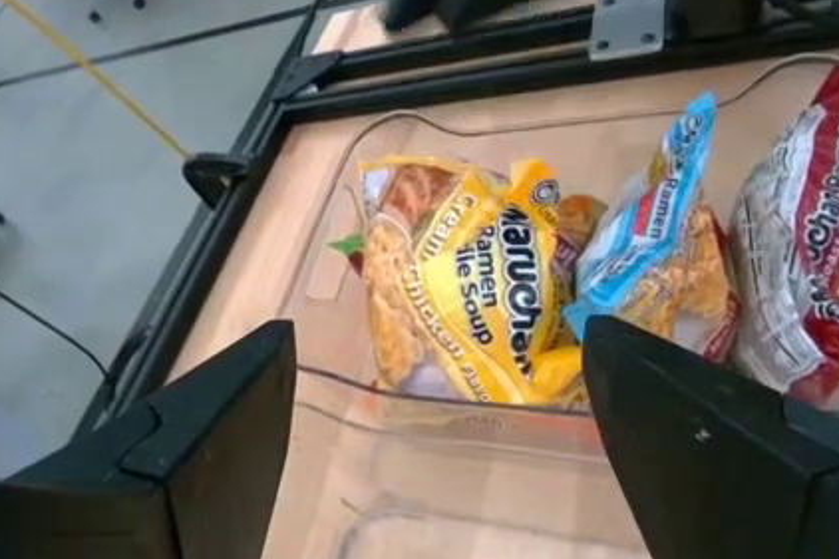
Operator: If the gripper moves 60 mm in the direction it points, is it still short of the packet at (814, 221), or not? (yes/no)
Robot: Yes
Operator: The packet at (814, 221) — left of the gripper or not? (yes/no)
Robot: No
